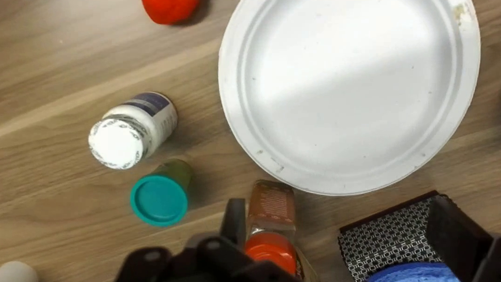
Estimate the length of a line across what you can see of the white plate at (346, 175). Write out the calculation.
True size: about 21.7 cm
Opposite edges: (220, 94), (473, 94)
Size in the image = 473 - 220 = 253 px
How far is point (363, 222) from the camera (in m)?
0.358
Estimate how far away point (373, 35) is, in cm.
29.1
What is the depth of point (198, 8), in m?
0.288
